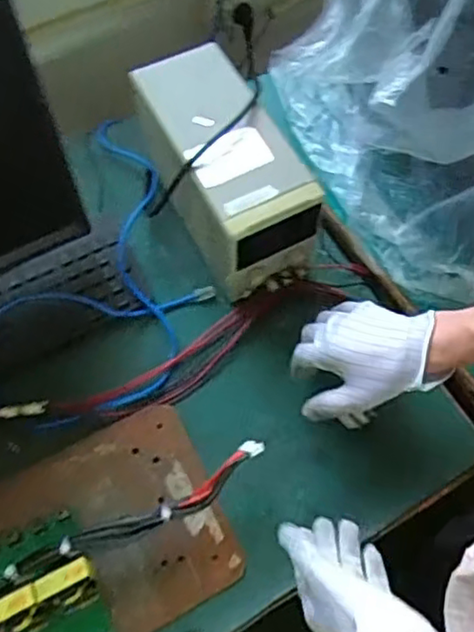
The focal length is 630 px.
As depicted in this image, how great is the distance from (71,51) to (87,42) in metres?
0.033

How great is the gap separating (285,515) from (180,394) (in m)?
0.162

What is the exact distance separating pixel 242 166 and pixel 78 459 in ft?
1.126

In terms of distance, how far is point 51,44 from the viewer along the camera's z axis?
99.7 centimetres

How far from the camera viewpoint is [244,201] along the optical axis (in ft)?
1.996

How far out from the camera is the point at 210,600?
0.623 meters

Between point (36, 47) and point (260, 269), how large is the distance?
61.9cm

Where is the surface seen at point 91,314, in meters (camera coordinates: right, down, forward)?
(-0.162, -0.004, 0.709)

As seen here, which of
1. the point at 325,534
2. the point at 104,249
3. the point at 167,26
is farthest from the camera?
the point at 167,26

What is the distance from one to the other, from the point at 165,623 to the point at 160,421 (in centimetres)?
18.3

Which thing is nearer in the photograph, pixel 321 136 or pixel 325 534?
pixel 325 534

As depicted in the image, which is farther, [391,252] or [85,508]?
[391,252]

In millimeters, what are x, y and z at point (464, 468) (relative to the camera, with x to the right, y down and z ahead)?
(232, 152, 665)

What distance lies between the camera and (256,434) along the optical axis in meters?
0.684

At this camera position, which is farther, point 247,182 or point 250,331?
point 250,331

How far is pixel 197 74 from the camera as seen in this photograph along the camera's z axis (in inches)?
26.65

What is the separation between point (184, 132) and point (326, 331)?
0.845 ft

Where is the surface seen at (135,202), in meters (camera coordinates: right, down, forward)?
(-0.129, -0.144, 0.786)

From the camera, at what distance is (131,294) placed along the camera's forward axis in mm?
725

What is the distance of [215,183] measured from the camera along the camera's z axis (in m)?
0.615

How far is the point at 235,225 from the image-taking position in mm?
601

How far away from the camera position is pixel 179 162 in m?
0.646

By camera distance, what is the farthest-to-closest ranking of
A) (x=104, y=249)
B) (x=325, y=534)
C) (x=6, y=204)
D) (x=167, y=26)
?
(x=167, y=26), (x=104, y=249), (x=6, y=204), (x=325, y=534)
